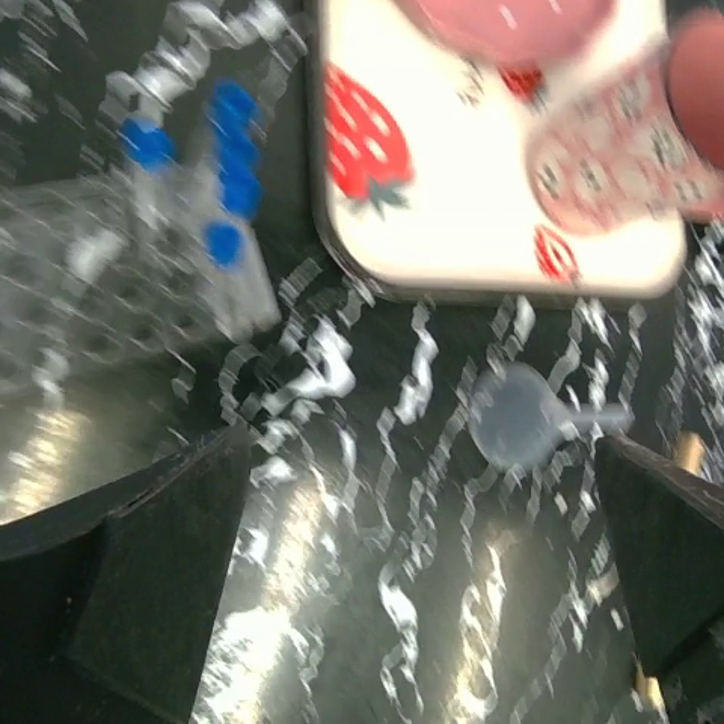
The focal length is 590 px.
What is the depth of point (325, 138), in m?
0.320
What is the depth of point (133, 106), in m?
0.290
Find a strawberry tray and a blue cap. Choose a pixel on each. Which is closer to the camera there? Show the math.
Strawberry tray: pixel (427, 210), depth ≈ 34.8 cm
Blue cap: pixel (223, 240), depth ≈ 23.4 cm
Depths: 23.4 < 34.8
Closer to the camera: blue cap
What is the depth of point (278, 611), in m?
0.301
